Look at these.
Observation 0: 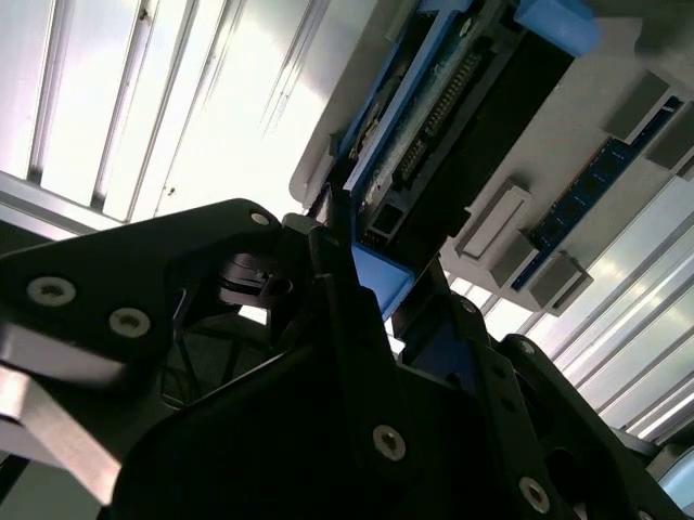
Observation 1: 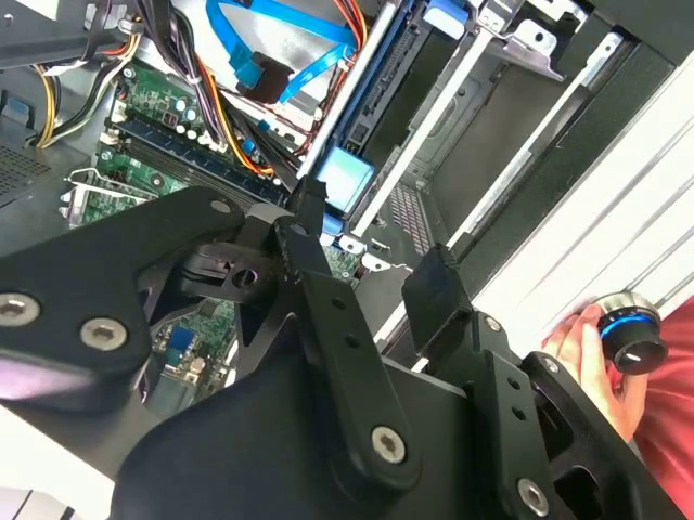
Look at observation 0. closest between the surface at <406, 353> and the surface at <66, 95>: surface at <406, 353>
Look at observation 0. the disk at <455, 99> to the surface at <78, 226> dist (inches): 10.9
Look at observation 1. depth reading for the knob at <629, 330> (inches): 15.2
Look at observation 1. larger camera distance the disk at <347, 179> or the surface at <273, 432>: disk at <347, 179>
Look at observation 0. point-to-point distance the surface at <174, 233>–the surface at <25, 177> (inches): 10.1
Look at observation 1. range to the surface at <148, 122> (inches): 12.9
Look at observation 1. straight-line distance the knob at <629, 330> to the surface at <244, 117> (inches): 14.8
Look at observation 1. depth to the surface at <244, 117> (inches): 11.2
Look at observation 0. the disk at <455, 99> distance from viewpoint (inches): 4.5
